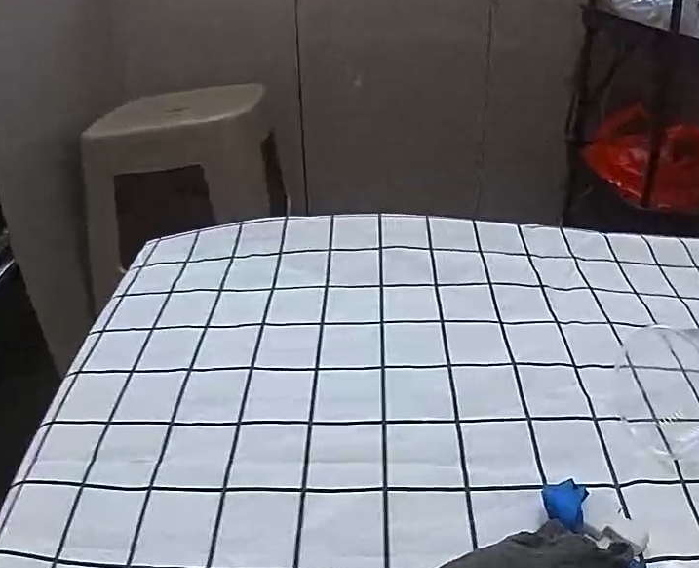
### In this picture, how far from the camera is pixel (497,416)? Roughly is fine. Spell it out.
three hundred nine millimetres

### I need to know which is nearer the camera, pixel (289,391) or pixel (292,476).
pixel (292,476)

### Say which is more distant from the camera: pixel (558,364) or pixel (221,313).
pixel (221,313)

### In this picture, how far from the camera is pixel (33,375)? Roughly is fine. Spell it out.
seven hundred eighty millimetres

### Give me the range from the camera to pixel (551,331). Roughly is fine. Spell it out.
three hundred seventy-six millimetres

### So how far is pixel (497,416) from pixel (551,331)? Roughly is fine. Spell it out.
ninety-five millimetres

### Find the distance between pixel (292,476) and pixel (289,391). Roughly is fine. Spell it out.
sixty-four millimetres

